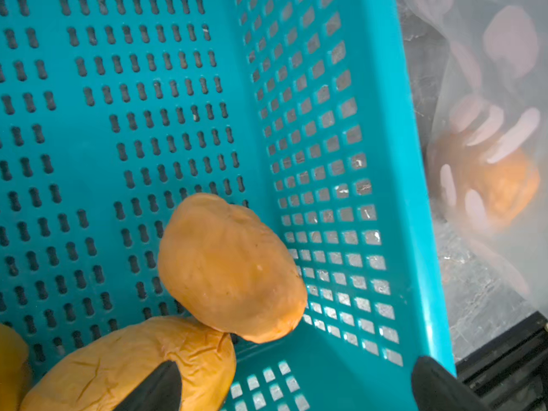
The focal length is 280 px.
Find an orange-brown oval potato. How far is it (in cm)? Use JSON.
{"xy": [225, 264], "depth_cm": 12.8}
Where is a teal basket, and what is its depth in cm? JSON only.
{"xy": [99, 91], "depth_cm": 15.7}
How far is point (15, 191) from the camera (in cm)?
14.6
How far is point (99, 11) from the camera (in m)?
0.157
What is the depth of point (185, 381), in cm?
12.9
